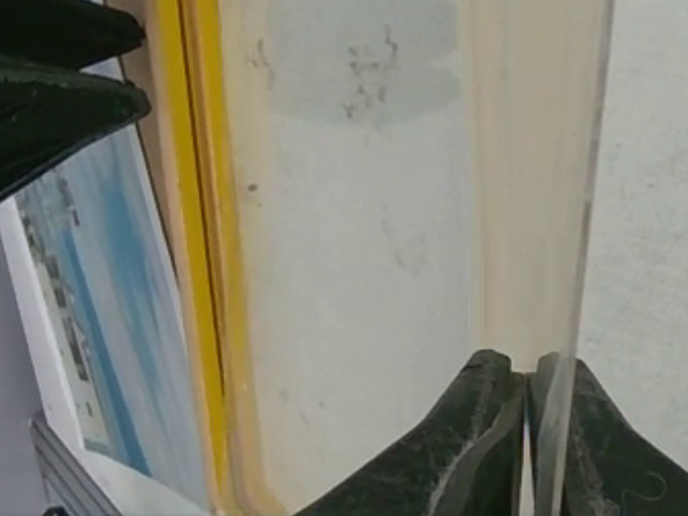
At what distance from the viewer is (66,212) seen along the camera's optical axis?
599 millimetres

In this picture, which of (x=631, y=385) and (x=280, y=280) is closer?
(x=631, y=385)

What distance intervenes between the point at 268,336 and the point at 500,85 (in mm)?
181

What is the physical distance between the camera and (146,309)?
19.91 inches

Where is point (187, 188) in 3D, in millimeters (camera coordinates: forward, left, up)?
(386, 61, 28)

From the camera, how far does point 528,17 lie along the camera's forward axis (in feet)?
0.70

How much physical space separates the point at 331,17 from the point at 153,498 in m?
0.41

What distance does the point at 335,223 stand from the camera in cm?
30.3

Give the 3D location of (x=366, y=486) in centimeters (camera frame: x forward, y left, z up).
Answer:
(9.0, -0.2, -2.3)

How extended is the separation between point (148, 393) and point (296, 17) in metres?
0.32

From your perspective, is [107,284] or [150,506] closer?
[107,284]

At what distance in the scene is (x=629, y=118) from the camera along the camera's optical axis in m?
0.18

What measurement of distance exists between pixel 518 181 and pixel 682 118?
0.07 metres

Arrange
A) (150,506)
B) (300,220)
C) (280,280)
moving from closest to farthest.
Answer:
1. (300,220)
2. (280,280)
3. (150,506)

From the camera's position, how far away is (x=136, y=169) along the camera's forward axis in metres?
0.46

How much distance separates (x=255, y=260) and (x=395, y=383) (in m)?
0.10

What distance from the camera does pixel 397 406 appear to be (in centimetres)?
29.9

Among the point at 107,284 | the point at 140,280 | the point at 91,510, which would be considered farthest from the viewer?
the point at 91,510

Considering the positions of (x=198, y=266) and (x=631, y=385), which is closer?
(x=631, y=385)

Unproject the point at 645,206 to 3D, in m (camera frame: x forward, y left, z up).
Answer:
(0.181, -0.064, 0.011)

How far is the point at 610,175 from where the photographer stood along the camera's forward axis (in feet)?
0.62

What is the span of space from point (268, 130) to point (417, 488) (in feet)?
0.83

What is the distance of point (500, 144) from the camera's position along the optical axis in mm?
233
